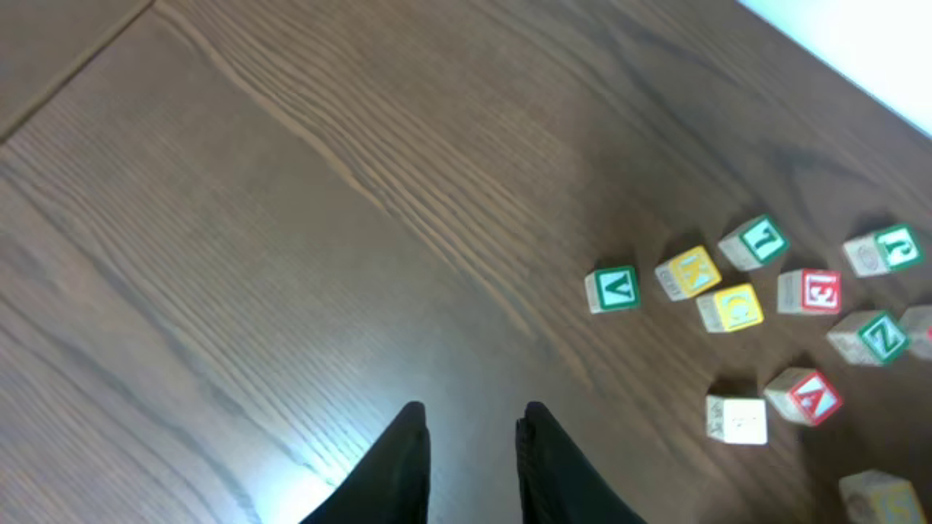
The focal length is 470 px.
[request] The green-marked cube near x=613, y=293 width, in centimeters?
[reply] 4 centimeters
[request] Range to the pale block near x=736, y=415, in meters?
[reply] 0.33 meters
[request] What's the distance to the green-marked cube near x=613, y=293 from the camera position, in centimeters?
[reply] 35 centimeters
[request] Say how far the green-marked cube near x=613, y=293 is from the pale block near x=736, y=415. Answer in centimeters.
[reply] 12 centimeters
